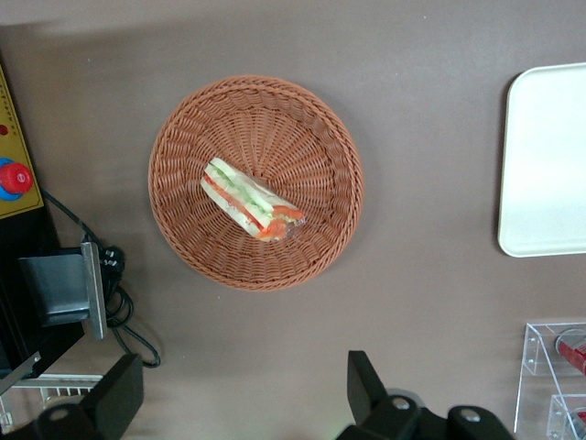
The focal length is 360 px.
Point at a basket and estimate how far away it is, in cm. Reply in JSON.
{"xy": [311, 137], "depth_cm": 48.8}
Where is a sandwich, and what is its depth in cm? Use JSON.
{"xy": [252, 201], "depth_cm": 46.5}
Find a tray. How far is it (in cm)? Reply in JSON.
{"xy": [549, 165], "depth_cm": 49.0}
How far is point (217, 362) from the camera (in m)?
0.604
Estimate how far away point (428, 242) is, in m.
0.529
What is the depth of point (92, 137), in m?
0.517
